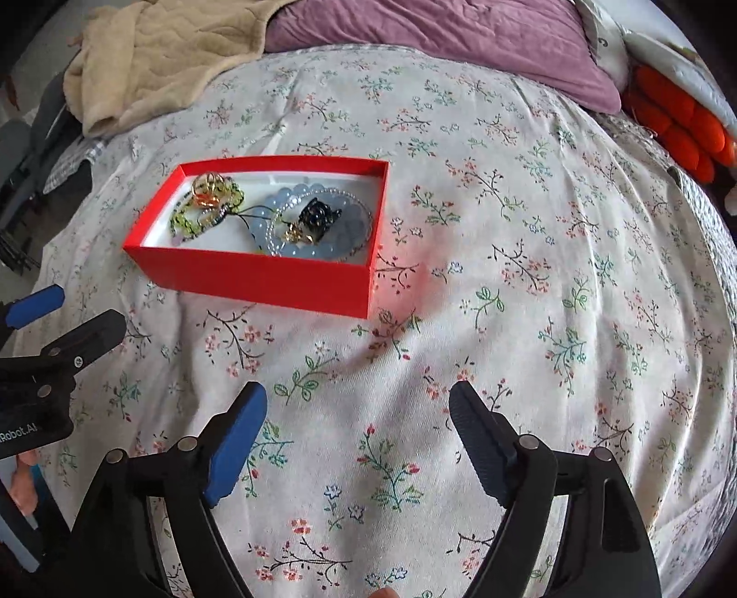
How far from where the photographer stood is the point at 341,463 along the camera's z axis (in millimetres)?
140

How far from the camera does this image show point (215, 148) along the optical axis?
0.887 ft

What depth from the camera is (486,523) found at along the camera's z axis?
0.114 metres

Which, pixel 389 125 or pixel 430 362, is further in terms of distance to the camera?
pixel 389 125

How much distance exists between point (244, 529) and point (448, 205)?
0.914 ft

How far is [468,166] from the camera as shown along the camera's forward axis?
24.3 cm

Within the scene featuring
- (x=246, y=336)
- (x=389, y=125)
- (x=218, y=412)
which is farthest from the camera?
(x=389, y=125)

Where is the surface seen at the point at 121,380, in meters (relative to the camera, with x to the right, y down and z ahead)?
(-0.193, 0.062, 0.152)

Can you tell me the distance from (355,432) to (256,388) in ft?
0.252

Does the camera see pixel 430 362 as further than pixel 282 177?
No

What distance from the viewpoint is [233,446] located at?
0.071 m

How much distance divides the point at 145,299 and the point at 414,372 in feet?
0.714

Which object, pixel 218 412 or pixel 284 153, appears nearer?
pixel 218 412

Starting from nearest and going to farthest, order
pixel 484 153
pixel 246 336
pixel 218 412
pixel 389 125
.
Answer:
1. pixel 218 412
2. pixel 246 336
3. pixel 484 153
4. pixel 389 125

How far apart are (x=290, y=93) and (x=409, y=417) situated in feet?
1.290

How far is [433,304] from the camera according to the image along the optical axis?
0.577 ft

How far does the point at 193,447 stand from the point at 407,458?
0.114 meters

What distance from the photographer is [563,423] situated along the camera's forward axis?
0.140 meters

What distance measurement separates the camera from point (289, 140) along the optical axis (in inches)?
10.61

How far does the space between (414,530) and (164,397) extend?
0.602ft

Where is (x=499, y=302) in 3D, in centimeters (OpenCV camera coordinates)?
(8.9, 0.2, 17.8)

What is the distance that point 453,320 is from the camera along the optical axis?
6.76 inches

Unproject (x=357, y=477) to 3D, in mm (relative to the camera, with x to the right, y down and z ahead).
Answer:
(-5, 100, 136)
